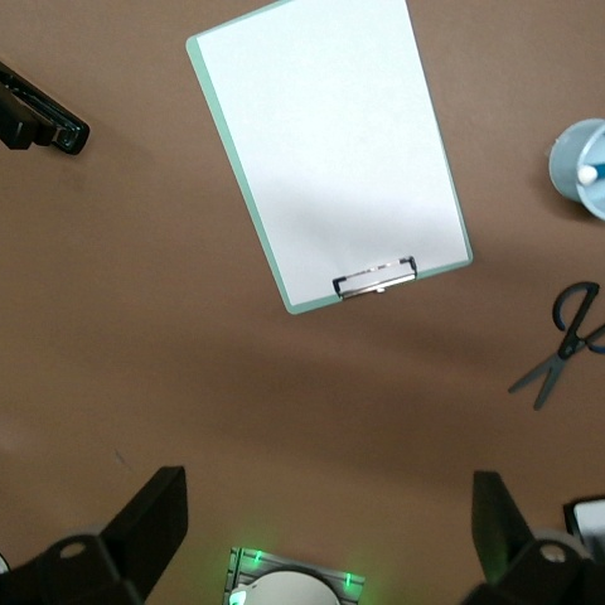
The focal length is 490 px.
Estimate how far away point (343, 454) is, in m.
0.629
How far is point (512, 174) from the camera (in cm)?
50.6
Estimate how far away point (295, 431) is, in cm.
62.4
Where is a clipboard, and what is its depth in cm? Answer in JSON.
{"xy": [314, 85], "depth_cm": 49.6}
